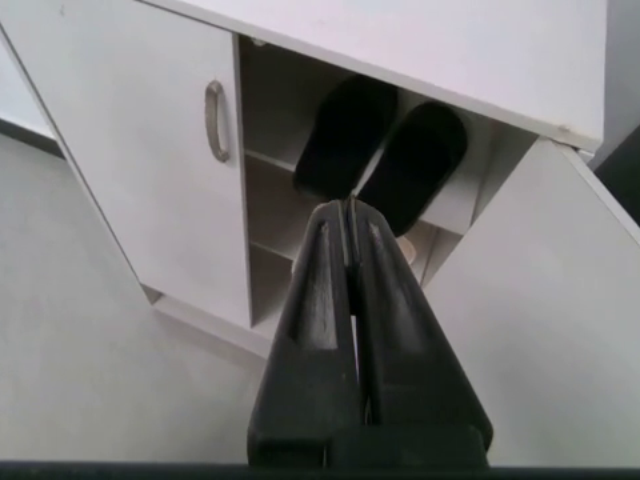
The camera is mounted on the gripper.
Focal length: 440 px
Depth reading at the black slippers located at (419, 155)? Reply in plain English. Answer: About 56.2 centimetres from the camera.
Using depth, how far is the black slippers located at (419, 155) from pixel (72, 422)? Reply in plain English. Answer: Around 99.5 centimetres, point to point.
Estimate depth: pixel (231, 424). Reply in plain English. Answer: Roughly 102.2 centimetres from the viewpoint.
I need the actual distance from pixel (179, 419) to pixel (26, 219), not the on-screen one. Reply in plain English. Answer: ~71.5 centimetres
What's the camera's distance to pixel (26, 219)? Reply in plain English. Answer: I'd estimate 120.5 centimetres.
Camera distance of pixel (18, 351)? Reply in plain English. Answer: Roughly 106.1 centimetres.
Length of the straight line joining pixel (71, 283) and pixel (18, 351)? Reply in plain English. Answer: Best guess: 20.0 centimetres.
